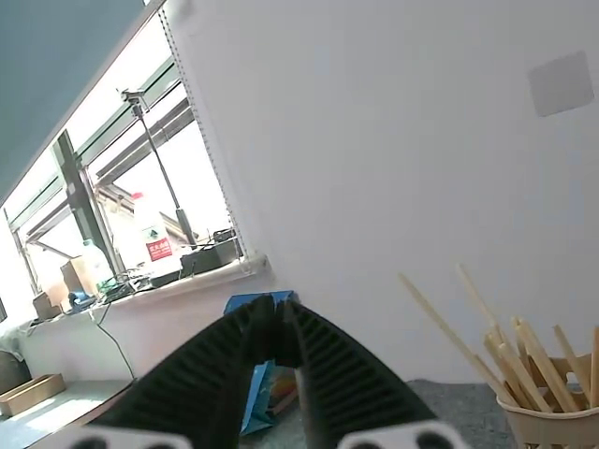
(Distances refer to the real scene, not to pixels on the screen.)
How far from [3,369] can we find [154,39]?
163.3cm

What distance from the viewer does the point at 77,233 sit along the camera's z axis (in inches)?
60.32

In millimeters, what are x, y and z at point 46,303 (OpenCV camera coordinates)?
(-1046, 313, 1688)

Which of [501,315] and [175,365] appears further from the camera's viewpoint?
[501,315]

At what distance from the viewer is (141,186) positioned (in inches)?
51.10

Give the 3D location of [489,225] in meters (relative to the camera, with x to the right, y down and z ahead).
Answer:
(0.237, 0.001, 0.555)

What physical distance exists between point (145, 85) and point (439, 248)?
966 mm

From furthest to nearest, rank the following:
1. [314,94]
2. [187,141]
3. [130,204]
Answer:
[130,204] → [187,141] → [314,94]

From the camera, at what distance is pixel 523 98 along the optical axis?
1.585 ft

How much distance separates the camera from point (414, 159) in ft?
1.913

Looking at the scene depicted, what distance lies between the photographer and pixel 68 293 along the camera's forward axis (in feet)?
4.755

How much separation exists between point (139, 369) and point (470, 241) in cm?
104.9

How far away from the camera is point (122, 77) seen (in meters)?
1.237

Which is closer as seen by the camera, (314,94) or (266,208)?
(314,94)

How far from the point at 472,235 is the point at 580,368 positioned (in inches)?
11.25

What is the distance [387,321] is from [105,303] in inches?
38.18

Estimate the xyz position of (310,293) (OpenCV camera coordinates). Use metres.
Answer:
(0.003, 0.123, 0.762)

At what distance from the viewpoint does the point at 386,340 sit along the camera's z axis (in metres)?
0.699

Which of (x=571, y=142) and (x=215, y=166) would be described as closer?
(x=571, y=142)

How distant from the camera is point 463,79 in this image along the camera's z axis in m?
0.514

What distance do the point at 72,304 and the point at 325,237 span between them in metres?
1.135

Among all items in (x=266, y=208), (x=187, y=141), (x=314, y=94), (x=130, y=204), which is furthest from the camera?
(x=130, y=204)

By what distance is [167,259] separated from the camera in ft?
4.097
